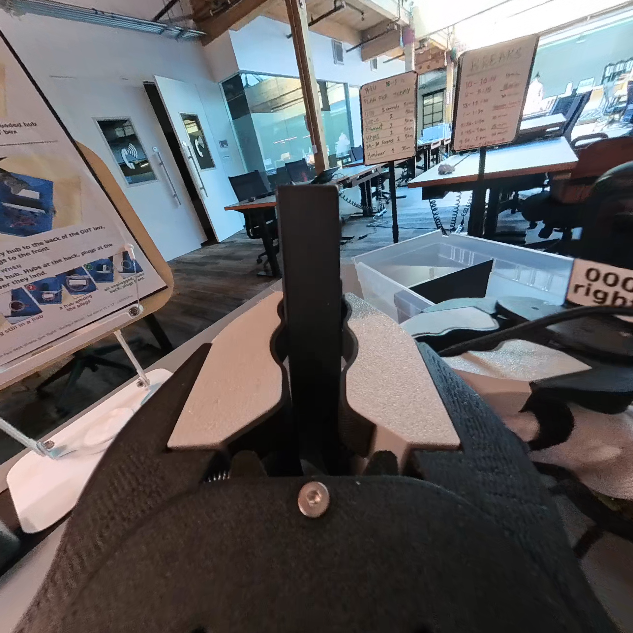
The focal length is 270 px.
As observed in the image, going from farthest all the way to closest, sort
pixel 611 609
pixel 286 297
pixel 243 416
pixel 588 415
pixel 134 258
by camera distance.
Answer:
pixel 134 258 > pixel 611 609 > pixel 588 415 > pixel 286 297 > pixel 243 416

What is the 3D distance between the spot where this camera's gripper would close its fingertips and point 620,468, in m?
0.193

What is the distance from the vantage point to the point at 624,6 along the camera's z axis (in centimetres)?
357.9

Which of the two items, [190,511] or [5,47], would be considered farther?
[5,47]

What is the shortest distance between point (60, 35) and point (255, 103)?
2.579 meters

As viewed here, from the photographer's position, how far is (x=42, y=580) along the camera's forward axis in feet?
0.814

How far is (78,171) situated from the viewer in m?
0.327

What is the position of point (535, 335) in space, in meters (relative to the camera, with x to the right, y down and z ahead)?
(0.121, 0.010, 0.147)

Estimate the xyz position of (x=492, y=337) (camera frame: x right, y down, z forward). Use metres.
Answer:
(0.088, 0.010, 0.133)

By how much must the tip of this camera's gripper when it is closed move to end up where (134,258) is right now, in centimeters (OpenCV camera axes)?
(-25.0, -7.0, 22.2)

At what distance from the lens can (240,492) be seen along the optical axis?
5.0 centimetres

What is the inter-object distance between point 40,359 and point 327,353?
0.353 m

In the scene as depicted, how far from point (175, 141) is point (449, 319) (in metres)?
5.500

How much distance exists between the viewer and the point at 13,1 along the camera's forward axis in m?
2.686

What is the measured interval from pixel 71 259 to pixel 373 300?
0.459 m

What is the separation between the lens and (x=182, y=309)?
2.608 m

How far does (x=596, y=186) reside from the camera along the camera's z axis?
0.139 meters

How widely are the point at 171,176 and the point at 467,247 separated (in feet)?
16.637

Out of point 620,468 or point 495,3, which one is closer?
point 620,468

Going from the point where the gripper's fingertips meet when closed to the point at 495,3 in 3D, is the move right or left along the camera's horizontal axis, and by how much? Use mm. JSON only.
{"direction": "right", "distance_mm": 2713}

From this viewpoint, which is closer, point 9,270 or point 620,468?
point 620,468

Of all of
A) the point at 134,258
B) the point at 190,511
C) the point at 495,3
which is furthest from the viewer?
the point at 495,3

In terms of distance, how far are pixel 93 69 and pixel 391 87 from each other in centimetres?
438.5

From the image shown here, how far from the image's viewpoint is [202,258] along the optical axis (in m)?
4.165

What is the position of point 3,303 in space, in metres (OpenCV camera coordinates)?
(-0.328, -0.013, 0.278)

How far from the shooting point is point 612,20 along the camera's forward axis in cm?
367.1

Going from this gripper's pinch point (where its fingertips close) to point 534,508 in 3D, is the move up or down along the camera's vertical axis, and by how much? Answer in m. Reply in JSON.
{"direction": "down", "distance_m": 0.047}
